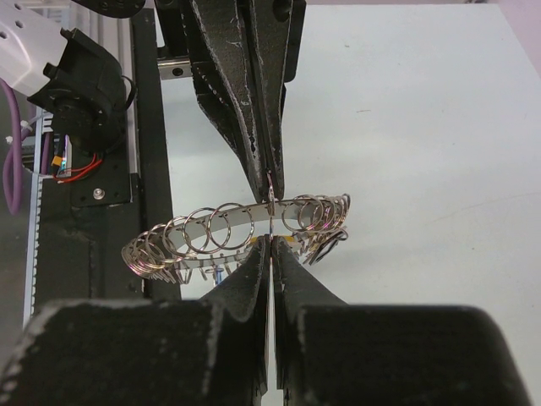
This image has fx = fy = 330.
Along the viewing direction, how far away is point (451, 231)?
48 cm
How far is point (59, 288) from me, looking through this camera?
37 cm
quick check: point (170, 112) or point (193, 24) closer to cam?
point (193, 24)
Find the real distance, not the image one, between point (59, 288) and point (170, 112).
27 cm
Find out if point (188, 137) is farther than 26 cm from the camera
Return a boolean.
true
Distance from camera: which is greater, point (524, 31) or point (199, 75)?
point (524, 31)
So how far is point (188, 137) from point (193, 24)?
33 cm
